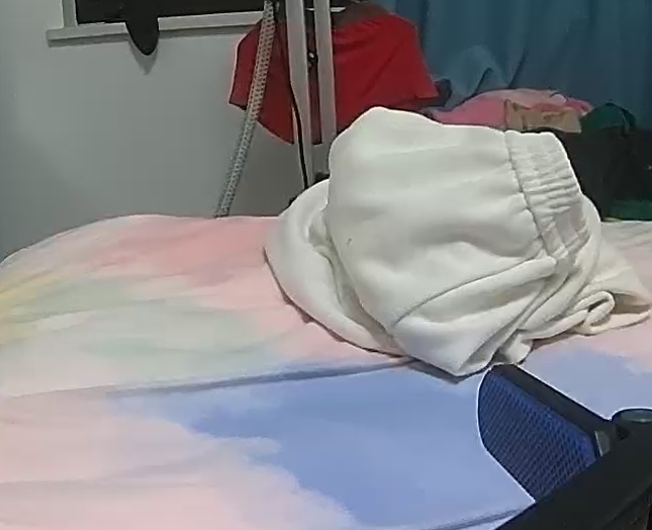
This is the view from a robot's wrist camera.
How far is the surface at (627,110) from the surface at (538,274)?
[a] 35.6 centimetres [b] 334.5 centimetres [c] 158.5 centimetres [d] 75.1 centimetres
[c]
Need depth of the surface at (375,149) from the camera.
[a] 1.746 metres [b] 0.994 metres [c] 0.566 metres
[c]
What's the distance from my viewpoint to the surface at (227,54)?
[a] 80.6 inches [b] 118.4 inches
[a]
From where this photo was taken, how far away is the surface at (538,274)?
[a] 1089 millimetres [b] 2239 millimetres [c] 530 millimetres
[c]
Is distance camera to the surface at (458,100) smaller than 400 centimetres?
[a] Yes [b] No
[a]
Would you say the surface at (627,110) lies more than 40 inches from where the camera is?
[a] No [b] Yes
[b]
